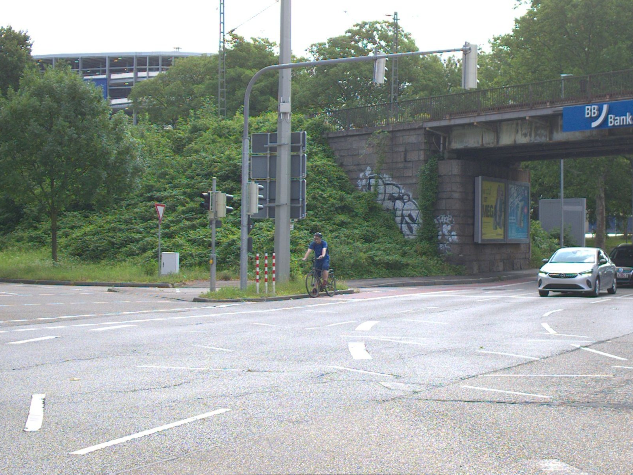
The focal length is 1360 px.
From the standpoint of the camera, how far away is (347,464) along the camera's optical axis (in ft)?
33.9

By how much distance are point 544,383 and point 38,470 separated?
8.65 metres

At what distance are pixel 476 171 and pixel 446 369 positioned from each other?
42.6 m

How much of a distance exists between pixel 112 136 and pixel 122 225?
393 cm

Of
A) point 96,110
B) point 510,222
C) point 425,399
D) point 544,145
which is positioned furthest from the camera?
point 510,222

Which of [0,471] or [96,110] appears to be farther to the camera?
[96,110]

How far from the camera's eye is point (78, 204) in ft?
188

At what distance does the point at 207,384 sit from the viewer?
58.8 feet

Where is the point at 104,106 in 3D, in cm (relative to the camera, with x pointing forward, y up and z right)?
(5744, 550, -896)

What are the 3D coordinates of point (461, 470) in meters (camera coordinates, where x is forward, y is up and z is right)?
(9.84, -1.68, 1.05)

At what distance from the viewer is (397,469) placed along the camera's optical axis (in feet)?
32.3

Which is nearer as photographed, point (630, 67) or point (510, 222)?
point (510, 222)

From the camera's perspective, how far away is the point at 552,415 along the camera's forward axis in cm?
1356

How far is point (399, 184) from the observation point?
196 ft

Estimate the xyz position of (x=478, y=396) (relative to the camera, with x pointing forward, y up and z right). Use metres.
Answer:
(15.73, -1.83, 1.88)

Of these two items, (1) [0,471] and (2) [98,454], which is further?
(2) [98,454]

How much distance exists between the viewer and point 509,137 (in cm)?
5444

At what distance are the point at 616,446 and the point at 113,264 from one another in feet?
163

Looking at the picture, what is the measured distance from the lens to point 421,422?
13.0 metres

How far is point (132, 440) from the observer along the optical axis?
12.1 m

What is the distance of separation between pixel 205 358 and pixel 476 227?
35698 millimetres

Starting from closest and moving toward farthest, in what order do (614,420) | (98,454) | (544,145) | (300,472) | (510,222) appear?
(300,472)
(98,454)
(614,420)
(544,145)
(510,222)

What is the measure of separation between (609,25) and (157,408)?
68906 mm
